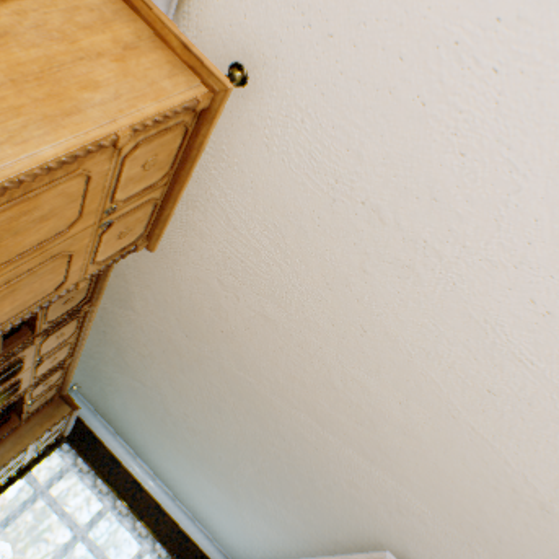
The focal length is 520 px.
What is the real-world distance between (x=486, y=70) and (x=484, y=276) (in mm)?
1077

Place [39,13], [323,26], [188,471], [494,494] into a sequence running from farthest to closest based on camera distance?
[188,471]
[494,494]
[323,26]
[39,13]

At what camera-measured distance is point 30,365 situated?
472 cm

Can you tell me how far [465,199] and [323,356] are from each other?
6.06 ft

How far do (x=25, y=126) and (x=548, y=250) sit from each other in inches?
93.2

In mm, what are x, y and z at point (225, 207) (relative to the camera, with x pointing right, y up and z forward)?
(-391, 527, 3856)

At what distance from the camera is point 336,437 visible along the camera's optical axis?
15.1ft

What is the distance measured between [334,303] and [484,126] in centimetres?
165

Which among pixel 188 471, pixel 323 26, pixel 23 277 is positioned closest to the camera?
pixel 23 277

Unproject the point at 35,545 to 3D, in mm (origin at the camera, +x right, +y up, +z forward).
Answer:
(-30889, -33722, 66340)

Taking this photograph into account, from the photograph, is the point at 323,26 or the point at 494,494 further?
the point at 494,494

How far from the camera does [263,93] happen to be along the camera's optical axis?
3095 millimetres

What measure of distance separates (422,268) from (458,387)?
35.5 inches

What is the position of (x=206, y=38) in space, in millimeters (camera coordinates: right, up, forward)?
(-434, 1442, 3134)

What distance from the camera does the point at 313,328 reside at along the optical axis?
3.98m

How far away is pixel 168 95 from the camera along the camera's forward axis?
7.44ft

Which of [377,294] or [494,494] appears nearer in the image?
[377,294]

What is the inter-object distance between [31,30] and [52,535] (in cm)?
7885

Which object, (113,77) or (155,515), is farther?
(155,515)

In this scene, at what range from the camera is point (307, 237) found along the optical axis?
11.5 feet

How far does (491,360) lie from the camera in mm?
3120

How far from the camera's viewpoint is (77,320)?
4.71 meters

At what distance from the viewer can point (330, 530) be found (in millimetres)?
5682
